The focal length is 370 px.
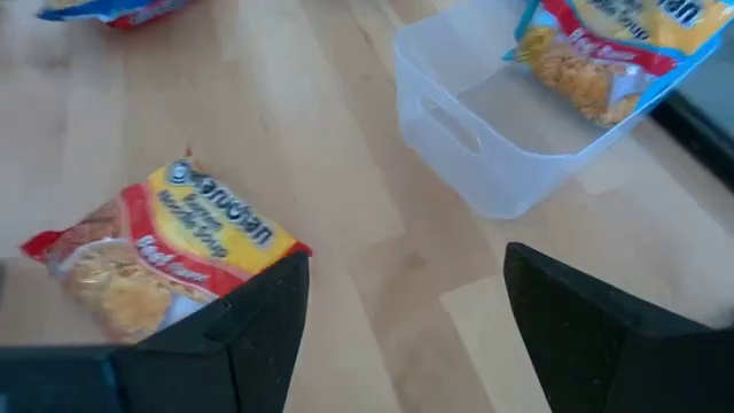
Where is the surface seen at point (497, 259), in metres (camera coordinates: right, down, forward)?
(0.088, 0.036, 0.249)

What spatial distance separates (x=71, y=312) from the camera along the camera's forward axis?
9.05 inches

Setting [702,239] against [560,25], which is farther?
[560,25]

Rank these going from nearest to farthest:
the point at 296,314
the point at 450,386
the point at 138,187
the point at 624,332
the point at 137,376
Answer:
1. the point at 137,376
2. the point at 624,332
3. the point at 296,314
4. the point at 450,386
5. the point at 138,187

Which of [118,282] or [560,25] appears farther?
[560,25]

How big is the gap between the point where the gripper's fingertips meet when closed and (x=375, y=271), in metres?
0.14

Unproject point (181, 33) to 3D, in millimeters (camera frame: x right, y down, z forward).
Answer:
(-194, -181, 389)

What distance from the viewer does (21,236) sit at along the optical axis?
259 mm

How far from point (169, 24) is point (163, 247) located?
0.30m

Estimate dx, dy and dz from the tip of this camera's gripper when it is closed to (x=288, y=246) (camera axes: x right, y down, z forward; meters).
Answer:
(-0.058, 0.006, 0.117)

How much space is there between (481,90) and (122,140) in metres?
0.31

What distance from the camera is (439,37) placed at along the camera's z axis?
283mm

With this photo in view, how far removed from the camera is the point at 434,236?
0.848ft

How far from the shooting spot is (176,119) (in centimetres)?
32.2

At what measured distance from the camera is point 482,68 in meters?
0.35

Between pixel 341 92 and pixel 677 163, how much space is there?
0.925 feet

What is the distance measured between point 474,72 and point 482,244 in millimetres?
177

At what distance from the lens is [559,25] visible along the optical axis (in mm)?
295

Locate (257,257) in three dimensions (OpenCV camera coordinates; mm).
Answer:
(-65, 31, 221)

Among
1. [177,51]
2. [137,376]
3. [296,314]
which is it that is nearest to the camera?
[137,376]

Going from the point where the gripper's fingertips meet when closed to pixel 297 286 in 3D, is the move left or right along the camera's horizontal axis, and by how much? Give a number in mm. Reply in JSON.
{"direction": "left", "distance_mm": 27}

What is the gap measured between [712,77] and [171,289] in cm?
47.8

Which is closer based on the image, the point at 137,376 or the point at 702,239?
the point at 137,376

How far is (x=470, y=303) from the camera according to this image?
233mm

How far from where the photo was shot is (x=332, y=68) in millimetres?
359

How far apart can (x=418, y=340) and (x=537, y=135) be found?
0.648ft

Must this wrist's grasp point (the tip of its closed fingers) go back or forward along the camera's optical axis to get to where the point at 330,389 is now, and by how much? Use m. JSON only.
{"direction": "forward", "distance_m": 0.097}
